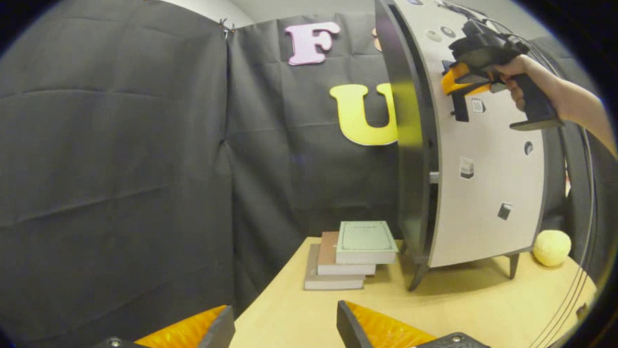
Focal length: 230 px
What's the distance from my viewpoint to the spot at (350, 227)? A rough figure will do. approx. 790mm
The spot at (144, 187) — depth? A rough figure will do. approx. 609mm
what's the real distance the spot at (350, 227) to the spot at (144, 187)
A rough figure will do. approx. 750mm
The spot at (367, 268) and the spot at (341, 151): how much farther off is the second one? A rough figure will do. approx. 353mm
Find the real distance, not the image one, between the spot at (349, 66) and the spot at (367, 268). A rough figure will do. approx. 969mm
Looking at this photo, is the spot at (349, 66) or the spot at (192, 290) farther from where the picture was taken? the spot at (349, 66)
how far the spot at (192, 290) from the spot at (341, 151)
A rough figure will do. approx. 903mm
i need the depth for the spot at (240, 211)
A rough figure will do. approx. 1025mm
